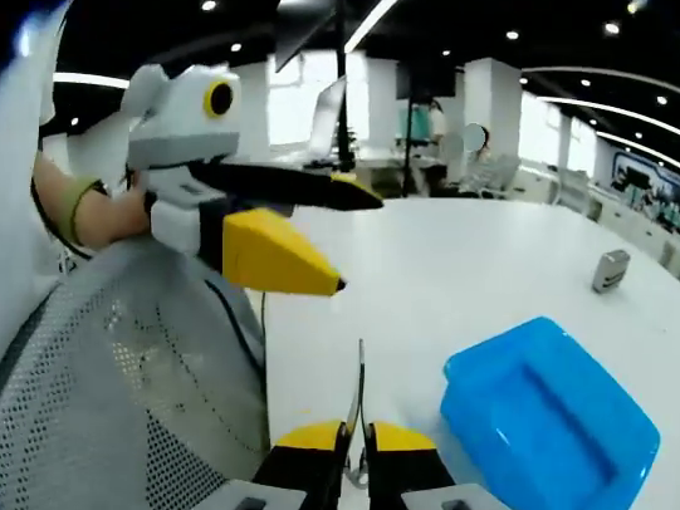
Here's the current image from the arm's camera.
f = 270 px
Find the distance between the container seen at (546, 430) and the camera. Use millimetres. 122
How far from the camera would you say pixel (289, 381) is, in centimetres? 20.1
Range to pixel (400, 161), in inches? 76.5
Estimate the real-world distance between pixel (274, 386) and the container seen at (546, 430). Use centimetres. 22.5
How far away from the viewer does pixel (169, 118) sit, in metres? 0.115
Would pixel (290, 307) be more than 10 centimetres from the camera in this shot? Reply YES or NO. YES.
